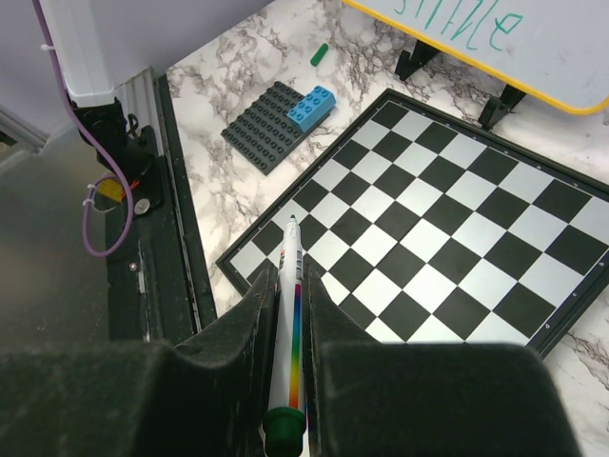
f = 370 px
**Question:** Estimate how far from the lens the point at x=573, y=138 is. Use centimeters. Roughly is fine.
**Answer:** about 39 cm

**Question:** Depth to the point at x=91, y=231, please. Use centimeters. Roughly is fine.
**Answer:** about 61 cm

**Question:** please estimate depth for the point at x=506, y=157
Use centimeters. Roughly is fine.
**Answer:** about 38 cm

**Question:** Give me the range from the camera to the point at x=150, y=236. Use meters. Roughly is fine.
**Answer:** about 0.55 m

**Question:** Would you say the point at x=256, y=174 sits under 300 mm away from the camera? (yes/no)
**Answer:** no

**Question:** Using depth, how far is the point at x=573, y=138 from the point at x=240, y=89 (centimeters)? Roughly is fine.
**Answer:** about 49 cm

